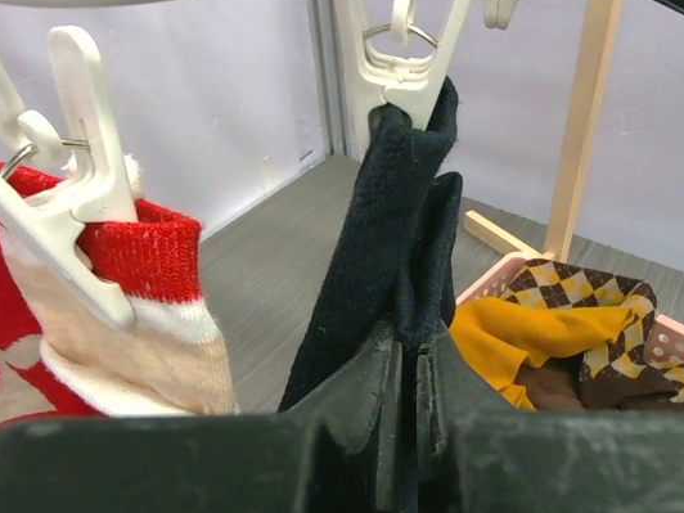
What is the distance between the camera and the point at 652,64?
53.6 cm

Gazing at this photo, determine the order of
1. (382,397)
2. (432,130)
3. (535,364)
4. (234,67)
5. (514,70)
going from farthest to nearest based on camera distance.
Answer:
(234,67) → (514,70) → (535,364) → (432,130) → (382,397)

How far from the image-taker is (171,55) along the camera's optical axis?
2.085ft

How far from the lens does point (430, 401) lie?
0.283 feet

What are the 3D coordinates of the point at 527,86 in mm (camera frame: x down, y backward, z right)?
(-202, -637, 221)

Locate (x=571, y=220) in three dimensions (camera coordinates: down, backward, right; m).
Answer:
(-0.036, -0.535, 0.232)

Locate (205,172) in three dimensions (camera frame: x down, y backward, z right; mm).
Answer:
(-104, -721, -167)

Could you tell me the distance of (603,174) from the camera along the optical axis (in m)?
0.628

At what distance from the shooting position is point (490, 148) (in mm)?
712

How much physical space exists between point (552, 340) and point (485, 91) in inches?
15.81

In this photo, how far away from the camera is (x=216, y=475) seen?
0.109ft

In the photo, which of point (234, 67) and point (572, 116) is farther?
point (234, 67)

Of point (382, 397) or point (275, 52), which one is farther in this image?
point (275, 52)

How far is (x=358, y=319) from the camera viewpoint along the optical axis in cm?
12.4

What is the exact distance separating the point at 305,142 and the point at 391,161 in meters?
0.755

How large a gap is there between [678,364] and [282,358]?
0.359m

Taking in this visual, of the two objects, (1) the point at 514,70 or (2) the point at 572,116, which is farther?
(1) the point at 514,70

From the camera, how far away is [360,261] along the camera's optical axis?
119 millimetres

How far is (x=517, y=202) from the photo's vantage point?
72.5 centimetres

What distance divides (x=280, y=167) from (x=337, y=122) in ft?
0.380

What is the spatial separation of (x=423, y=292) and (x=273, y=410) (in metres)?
0.417

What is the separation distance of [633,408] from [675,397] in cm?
3.7

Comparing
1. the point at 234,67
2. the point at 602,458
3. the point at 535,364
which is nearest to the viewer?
the point at 602,458
